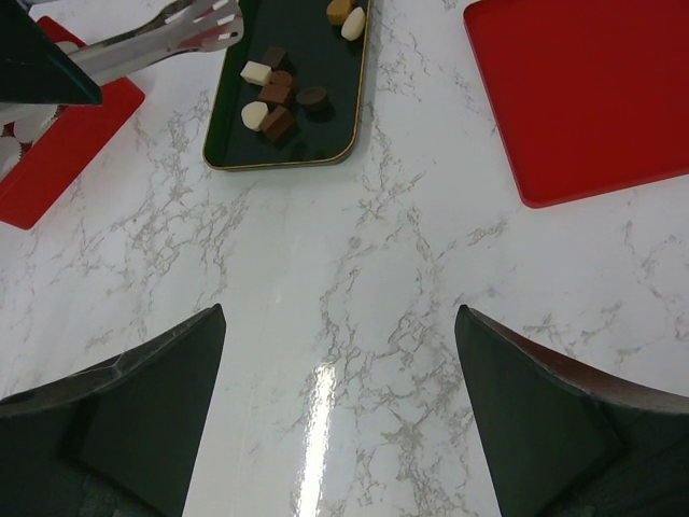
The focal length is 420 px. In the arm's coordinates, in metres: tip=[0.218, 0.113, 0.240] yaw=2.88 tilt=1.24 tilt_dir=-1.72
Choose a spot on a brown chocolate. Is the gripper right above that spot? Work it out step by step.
Brown chocolate: pixel (276, 124)
Spot straight below the gripper: (422, 373)
Gap right in the image ≈ -0.137 m
Gap up in the image ≈ 0.268 m
Image right, in the arm's axes = (cos(yaw), sin(yaw)) = (cos(2.88), sin(2.88)) = (-0.966, 0.259)
Image up, in the arm's axes = (-sin(yaw), cos(yaw)) = (-0.259, -0.966)
Move = gap right * image right + gap up * image up = -0.137 * (-0.966, 0.259) + 0.268 * (-0.259, -0.966) = (0.063, -0.294) m
Target = tip + move = (0.218, 0.113) + (0.063, -0.294) = (0.281, -0.181) m
Distance to move = sqrt(0.063^2 + (-0.294)^2) = 0.301 m
Lined up (within 0.02 m)? 0.301 >= 0.02, so no
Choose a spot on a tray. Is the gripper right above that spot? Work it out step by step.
Tray: pixel (328, 61)
Spot straight below the gripper: (422, 373)
Gap right in the image ≈ -0.082 m
Gap up in the image ≈ 0.357 m
Image right, in the arm's axes = (cos(yaw), sin(yaw)) = (cos(2.88), sin(2.88)) = (-0.966, 0.259)
Image up, in the arm's axes = (-sin(yaw), cos(yaw)) = (-0.259, -0.966)
Move = gap right * image right + gap up * image up = -0.082 * (-0.966, 0.259) + 0.357 * (-0.259, -0.966) = (-0.013, -0.366) m
Target = tip + move = (0.218, 0.113) + (-0.013, -0.366) = (0.205, -0.253) m
Distance to move = sqrt((-0.013)^2 + (-0.366)^2) = 0.366 m
Lined up (within 0.02 m)? 0.366 >= 0.02, so no
